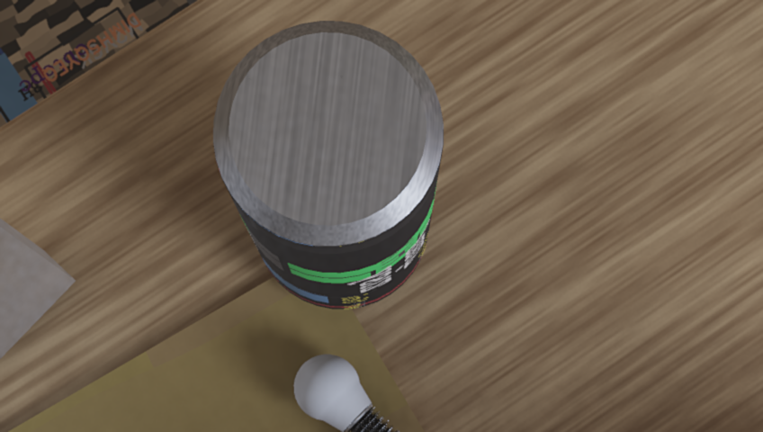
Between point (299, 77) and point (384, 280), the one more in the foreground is point (299, 77).
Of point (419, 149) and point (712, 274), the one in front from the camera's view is point (419, 149).
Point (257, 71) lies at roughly 376 millimeters from the camera.
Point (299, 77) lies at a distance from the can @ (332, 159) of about 21 millimeters.
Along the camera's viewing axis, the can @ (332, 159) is 372 millimeters out.
